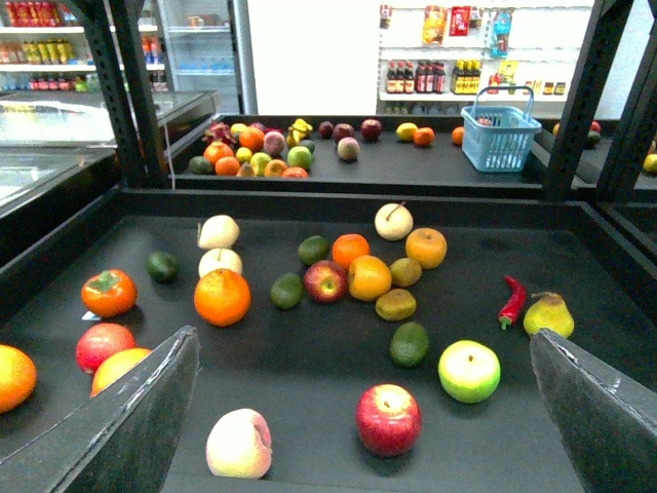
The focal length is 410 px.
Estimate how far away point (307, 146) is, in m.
1.547
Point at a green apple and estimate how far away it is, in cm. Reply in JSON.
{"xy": [470, 370], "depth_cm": 55.8}
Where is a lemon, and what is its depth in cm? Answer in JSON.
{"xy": [408, 131], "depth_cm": 166.8}
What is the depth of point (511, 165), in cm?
136.9
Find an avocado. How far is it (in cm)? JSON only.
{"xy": [410, 345], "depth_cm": 61.9}
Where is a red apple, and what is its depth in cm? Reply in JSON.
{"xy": [325, 280], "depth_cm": 74.7}
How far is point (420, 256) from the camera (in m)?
0.852
